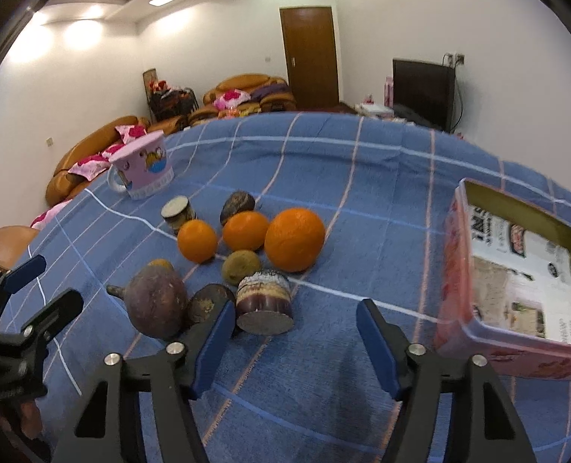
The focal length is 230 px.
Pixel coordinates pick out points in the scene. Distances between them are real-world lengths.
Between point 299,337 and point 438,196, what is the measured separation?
0.20 meters

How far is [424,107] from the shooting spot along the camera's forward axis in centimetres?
122.6

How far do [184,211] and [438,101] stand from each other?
157.8cm

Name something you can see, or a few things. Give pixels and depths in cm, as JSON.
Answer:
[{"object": "pink rectangular tin box", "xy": [457, 283], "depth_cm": 10.7}]

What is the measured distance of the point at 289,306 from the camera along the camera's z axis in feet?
0.42

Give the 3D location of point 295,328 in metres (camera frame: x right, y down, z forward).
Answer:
(0.006, 0.062, 0.138)

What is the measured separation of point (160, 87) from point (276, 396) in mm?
4504

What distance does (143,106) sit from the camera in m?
3.24

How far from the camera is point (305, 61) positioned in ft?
10.77

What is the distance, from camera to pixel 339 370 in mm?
113

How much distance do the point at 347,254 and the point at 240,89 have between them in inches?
152.91

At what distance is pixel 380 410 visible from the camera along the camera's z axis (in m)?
0.09

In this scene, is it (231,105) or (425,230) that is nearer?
(425,230)

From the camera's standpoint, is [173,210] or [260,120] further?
[260,120]

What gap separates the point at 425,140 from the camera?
213mm

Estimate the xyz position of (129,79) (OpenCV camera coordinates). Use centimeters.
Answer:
(-282.4, -277.7, 275.8)

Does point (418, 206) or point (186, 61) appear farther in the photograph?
point (186, 61)

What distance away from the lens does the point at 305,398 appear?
0.334ft
